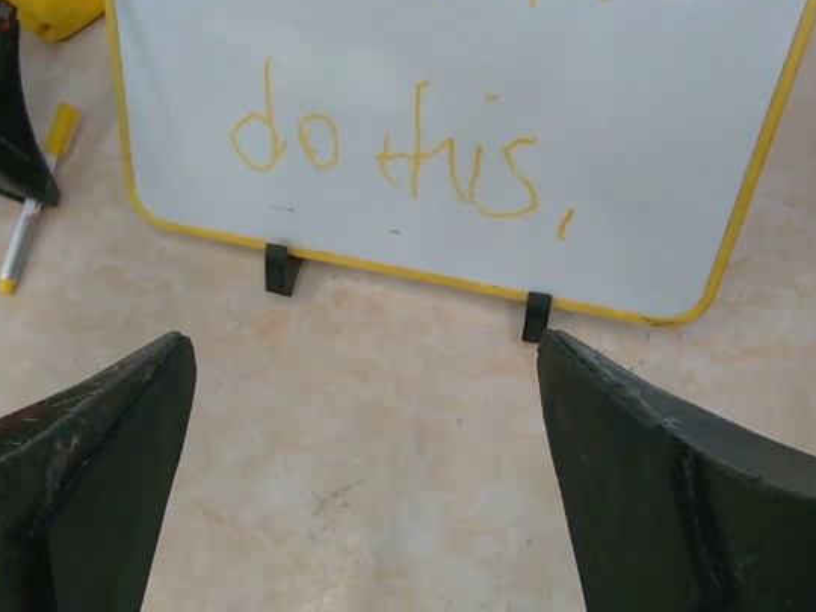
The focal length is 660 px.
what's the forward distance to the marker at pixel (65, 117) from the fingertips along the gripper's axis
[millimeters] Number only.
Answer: 304
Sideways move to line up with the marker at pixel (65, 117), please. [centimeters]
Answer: left by 22.8
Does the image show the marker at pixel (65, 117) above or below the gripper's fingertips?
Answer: above
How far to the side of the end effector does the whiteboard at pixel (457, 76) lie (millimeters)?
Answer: right by 41
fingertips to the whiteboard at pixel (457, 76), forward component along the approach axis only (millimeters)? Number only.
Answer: 198
